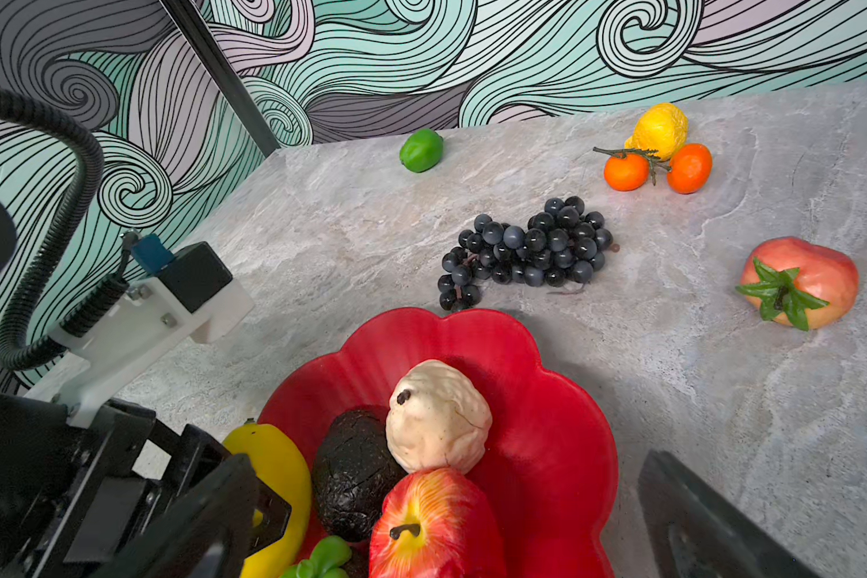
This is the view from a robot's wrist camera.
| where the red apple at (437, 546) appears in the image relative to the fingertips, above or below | below |
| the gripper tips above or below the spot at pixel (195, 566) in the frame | above |
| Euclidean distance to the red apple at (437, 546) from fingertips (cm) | 11.6 |
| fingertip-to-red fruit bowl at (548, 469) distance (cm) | 17.5 |
